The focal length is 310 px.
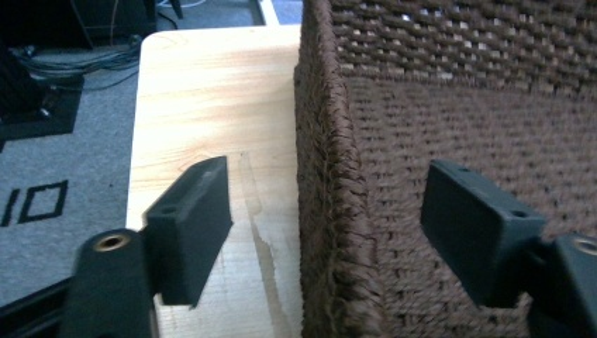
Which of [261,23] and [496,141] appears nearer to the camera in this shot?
[496,141]

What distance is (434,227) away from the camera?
96mm

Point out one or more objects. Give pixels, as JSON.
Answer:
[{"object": "woven wall", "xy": [331, 141]}]

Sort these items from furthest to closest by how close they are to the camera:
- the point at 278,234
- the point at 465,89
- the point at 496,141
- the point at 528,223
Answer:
the point at 465,89
the point at 496,141
the point at 278,234
the point at 528,223

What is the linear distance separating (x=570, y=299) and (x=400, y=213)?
151mm

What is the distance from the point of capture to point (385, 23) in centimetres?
25.8

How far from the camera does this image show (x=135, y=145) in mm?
229

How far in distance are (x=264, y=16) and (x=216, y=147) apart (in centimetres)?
155.6

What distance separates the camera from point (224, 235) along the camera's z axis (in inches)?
3.76

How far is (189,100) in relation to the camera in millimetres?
264

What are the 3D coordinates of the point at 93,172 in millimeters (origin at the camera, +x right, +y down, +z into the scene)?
(-635, 10, 940)

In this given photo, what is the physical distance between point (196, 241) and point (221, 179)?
24 mm

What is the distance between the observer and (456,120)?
266mm

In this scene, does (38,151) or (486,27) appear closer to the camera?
(486,27)

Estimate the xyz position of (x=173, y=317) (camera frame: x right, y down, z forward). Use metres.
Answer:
(-0.065, 0.078, 0.159)

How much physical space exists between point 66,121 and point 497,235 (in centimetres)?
130.3

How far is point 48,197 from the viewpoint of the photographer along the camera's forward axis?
87.6 centimetres

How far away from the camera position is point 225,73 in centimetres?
29.1
